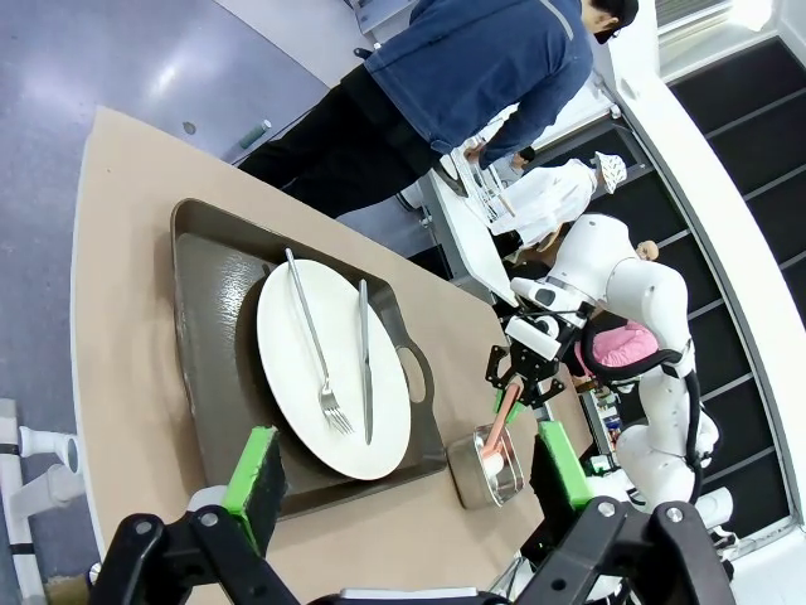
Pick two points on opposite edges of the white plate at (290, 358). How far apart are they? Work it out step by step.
Physical span ≈ 20.8 cm
Edges: (306, 297), (373, 477)
Apparent span = √((373 - 306)² + (477 - 297)²) = 192 px
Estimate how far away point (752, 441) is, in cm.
320.0
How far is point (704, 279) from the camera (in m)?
3.69
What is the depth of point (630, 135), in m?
4.01
